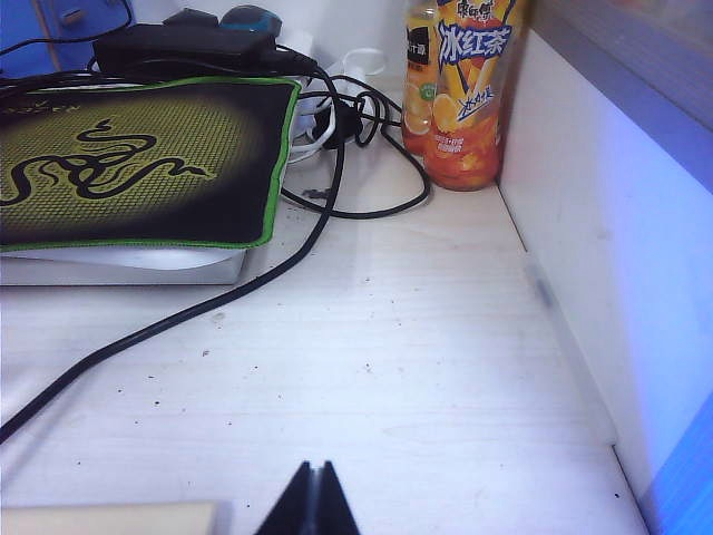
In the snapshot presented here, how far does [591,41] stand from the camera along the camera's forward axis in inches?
11.01

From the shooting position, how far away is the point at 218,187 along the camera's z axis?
31.3cm

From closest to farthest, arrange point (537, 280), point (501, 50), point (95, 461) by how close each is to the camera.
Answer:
point (95, 461), point (537, 280), point (501, 50)

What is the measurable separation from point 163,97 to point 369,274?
0.243 metres

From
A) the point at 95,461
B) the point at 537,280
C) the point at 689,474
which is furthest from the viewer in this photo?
the point at 537,280

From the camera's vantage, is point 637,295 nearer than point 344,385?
Yes

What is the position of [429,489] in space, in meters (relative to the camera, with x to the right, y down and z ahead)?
(0.030, 0.100, 0.227)

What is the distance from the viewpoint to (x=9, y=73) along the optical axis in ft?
1.535

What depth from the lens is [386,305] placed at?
1.062ft

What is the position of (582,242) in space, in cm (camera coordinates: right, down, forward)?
(12.2, -1.3, 28.3)

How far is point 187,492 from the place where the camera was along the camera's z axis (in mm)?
227

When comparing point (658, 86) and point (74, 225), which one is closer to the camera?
point (658, 86)

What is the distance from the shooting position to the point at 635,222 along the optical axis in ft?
0.751

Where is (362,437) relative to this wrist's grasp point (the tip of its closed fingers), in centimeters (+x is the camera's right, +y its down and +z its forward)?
(0.9, 4.7, 15.3)

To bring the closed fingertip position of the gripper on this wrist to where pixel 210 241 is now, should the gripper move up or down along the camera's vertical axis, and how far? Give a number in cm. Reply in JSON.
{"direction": "up", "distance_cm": 5.0}

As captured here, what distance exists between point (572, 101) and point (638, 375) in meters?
0.162

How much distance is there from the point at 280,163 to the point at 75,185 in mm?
127

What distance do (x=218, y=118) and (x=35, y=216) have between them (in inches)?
6.06

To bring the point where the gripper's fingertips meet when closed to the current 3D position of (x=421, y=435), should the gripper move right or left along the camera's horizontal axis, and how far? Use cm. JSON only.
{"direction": "right", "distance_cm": 3.8}

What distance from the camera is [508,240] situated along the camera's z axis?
14.98 inches

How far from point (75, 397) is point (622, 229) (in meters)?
0.289

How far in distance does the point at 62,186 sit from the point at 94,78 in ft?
0.663

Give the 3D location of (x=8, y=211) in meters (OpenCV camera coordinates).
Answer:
(-0.205, -0.032, 0.294)

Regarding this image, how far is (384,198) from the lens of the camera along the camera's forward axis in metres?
0.433

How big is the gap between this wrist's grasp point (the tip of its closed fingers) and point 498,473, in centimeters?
16.5

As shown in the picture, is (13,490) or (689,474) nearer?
(689,474)

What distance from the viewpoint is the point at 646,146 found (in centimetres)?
22.2
